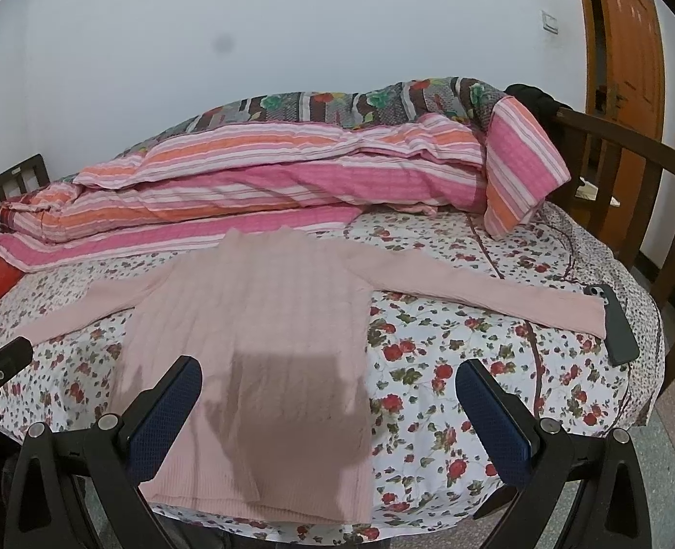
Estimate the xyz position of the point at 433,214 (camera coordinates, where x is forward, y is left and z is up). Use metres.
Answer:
(0.677, -0.229, 0.143)

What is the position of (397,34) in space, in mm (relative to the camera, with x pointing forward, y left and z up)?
(636, -177, 683)

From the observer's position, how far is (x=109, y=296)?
0.44 m

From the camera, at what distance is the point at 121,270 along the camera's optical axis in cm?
53.1

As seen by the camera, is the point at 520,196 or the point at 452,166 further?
the point at 452,166

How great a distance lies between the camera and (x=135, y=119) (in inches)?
28.66

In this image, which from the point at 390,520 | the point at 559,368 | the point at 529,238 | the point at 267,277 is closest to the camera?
the point at 390,520

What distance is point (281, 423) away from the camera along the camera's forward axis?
10.91 inches

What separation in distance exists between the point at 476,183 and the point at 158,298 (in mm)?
706

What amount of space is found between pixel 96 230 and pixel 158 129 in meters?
0.38

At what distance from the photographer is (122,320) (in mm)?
397

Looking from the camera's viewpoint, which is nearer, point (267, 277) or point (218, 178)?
point (267, 277)

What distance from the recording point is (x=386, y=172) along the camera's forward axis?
0.61 meters

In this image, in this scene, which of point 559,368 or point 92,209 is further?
point 92,209

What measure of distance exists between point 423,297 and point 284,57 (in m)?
0.74

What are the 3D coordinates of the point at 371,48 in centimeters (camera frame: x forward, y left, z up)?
(65.6, -9.9, 63.2)

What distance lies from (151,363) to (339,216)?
476 millimetres

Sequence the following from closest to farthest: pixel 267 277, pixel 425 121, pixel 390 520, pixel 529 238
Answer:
pixel 390 520 < pixel 267 277 < pixel 529 238 < pixel 425 121

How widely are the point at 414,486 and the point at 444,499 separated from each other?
3.8 cm

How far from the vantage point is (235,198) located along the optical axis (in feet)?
2.07

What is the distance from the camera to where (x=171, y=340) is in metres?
0.36

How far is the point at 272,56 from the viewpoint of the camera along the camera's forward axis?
0.66m

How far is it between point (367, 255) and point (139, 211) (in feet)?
1.86
